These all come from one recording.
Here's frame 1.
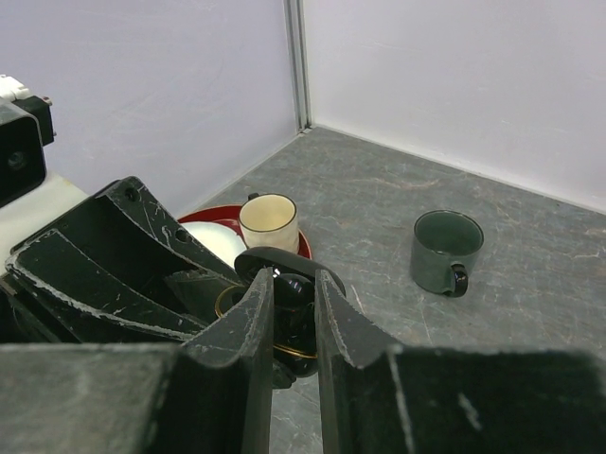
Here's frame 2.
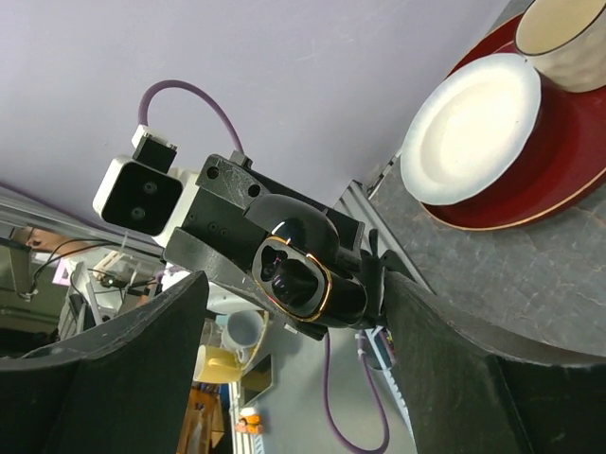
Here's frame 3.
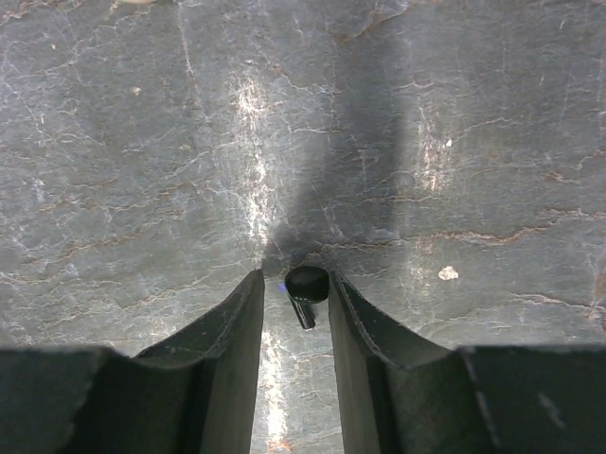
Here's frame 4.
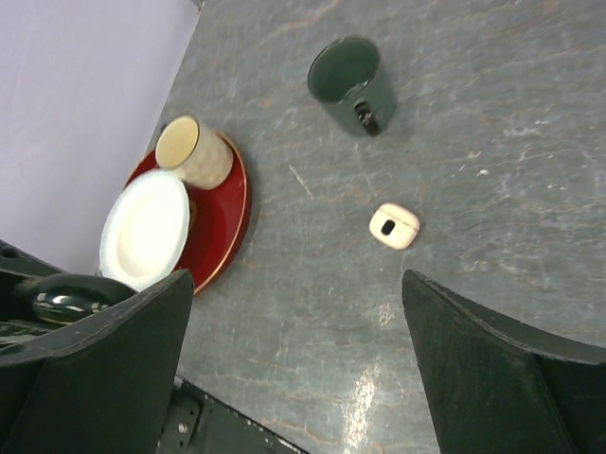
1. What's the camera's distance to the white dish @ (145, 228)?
62.3 centimeters
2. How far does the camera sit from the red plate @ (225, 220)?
56.1 centimeters
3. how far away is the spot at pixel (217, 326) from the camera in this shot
51.6 centimeters
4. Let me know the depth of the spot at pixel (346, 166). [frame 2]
73.0 centimeters
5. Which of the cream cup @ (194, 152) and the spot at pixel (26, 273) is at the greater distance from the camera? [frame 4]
the cream cup @ (194, 152)
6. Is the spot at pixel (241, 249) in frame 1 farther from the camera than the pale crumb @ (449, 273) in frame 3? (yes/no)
yes
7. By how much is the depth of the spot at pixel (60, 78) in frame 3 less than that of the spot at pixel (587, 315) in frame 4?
18.8 centimeters
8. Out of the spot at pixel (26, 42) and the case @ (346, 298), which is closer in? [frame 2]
the case @ (346, 298)
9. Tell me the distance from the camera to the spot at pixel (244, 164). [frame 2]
23.3 centimeters
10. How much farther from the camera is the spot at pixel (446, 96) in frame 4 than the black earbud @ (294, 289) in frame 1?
30.1 centimeters
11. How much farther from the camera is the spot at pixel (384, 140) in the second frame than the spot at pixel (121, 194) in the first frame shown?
53.3 centimeters
